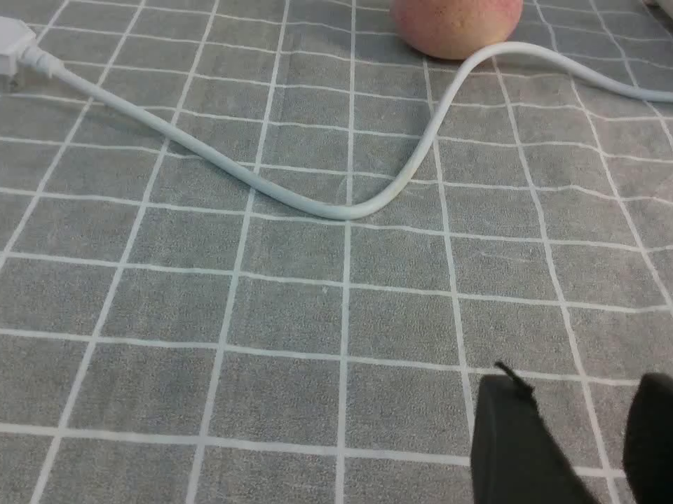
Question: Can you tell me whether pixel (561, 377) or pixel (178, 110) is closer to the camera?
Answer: pixel (561, 377)

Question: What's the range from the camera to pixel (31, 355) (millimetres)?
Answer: 218

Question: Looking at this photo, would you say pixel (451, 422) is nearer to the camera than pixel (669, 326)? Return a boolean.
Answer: True

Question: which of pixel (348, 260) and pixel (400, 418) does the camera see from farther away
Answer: pixel (348, 260)

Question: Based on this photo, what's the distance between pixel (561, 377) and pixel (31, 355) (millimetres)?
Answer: 195

